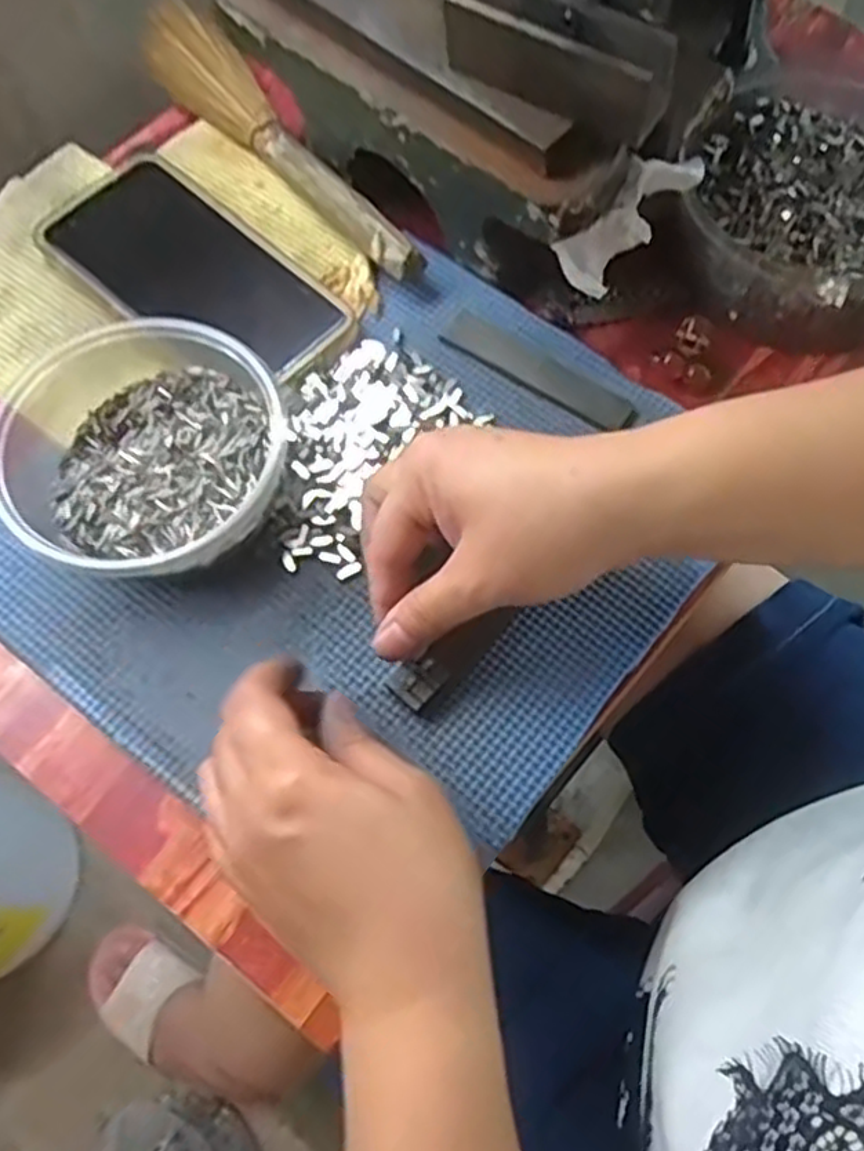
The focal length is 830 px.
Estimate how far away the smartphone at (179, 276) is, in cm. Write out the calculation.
Edges: (88, 194), (306, 370)
Physical size parallel to the image plane ≈ 13.4 cm
Apparent size = √((306 − 88)² + (370 − 194)²) = 280 px
Distance = focal length × physical size ÷ apparent size = 830 × 13.4 ÷ 280 = 39.7 cm
